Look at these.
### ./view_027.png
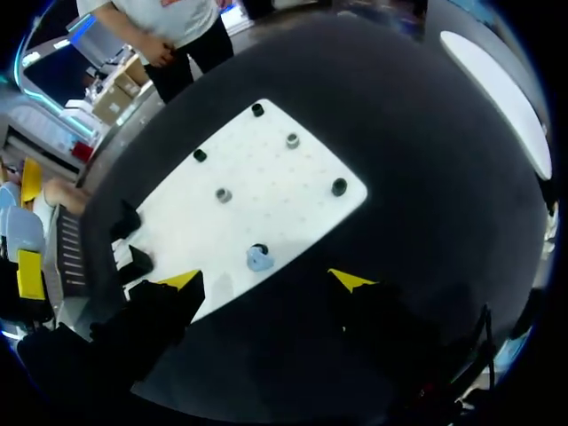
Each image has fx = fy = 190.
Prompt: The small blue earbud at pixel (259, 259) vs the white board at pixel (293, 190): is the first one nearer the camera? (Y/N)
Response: Y

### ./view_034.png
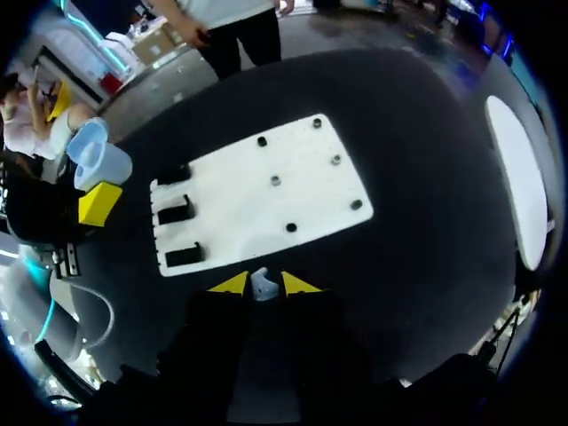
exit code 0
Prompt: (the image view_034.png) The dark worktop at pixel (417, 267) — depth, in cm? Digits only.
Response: 18

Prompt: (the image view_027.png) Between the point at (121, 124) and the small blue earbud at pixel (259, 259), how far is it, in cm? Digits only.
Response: 269

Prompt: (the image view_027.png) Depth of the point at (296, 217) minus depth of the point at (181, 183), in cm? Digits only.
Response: -4

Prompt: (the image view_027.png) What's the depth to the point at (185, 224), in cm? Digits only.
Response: 18

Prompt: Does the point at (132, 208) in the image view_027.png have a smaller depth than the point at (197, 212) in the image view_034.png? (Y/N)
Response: Y

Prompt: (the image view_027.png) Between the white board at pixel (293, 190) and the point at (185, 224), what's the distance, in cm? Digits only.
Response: 11

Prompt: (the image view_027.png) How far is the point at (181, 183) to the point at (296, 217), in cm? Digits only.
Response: 13

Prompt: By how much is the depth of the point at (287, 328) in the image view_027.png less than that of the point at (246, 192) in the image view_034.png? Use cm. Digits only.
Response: 10

